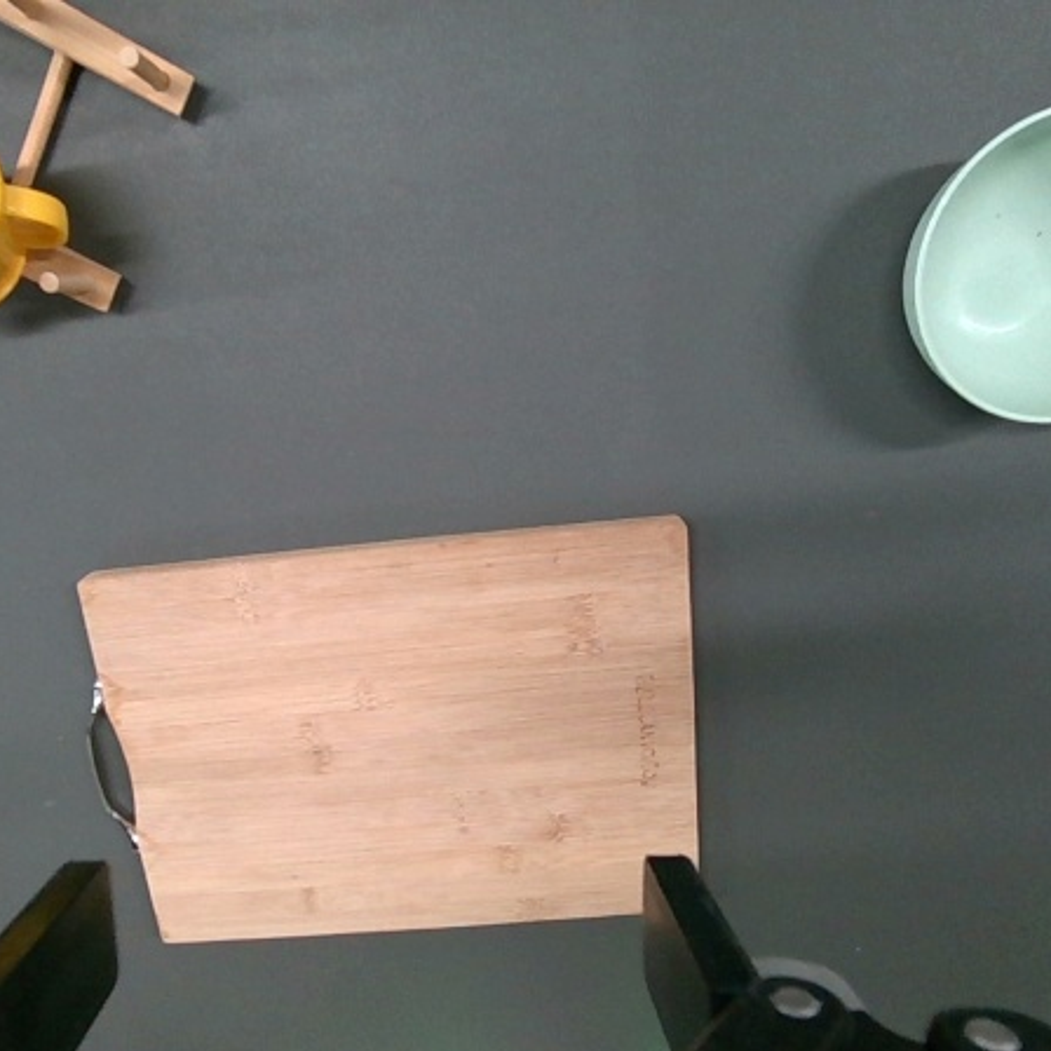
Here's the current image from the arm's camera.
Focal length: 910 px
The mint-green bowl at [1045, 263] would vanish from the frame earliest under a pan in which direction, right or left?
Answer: left
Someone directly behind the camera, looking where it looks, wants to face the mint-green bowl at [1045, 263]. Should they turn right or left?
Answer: right
